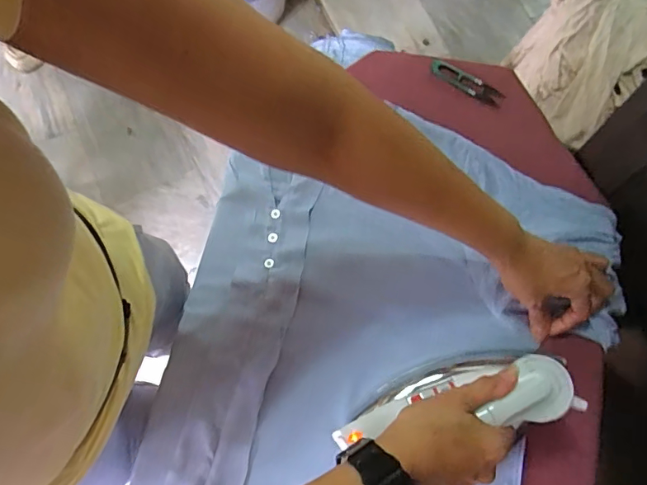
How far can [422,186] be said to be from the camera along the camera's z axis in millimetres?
379

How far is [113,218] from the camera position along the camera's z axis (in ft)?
1.72

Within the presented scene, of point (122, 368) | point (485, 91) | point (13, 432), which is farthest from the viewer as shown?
point (485, 91)

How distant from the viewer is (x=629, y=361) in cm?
78.0

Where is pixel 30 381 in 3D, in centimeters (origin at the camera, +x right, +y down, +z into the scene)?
(-16.8, 8.0, 28.1)

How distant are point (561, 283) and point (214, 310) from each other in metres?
0.37

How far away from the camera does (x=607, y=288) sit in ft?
1.57

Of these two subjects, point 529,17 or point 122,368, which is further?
point 529,17

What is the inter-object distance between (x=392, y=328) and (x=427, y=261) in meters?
0.09

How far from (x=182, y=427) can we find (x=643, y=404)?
2.414ft

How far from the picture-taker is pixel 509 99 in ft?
1.95

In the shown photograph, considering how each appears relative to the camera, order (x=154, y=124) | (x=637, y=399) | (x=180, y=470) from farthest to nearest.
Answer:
1. (x=154, y=124)
2. (x=637, y=399)
3. (x=180, y=470)

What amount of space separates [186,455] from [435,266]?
0.34m

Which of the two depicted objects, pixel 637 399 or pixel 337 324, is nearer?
pixel 337 324

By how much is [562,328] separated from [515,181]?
176 millimetres

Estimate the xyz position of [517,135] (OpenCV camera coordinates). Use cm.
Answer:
(24.6, -13.5, 59.3)

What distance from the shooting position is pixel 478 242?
1.410 ft

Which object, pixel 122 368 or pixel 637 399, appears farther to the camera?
pixel 637 399

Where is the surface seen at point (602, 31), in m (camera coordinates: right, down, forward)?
(0.509, -0.385, 0.849)

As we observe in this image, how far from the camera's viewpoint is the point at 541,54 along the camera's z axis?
900mm

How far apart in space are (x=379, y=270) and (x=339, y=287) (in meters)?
0.05

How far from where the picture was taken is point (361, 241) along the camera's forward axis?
557mm

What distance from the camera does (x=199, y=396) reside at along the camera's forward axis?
0.53m
